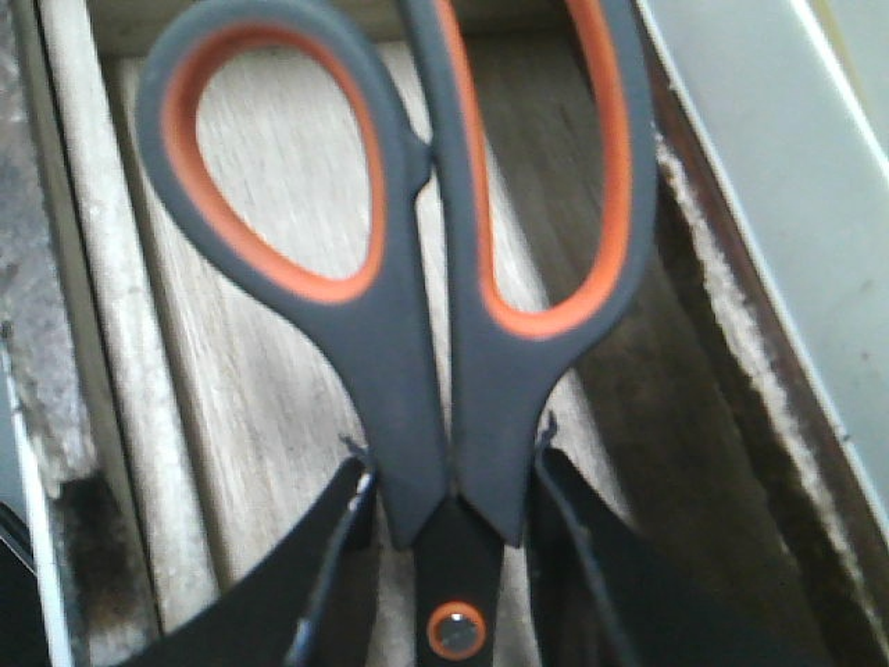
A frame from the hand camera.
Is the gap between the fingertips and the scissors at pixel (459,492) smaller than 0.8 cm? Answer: no
